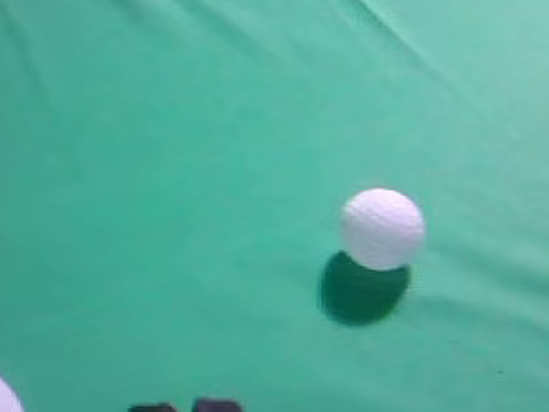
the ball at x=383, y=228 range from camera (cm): 42.7
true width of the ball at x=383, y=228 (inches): 1.5
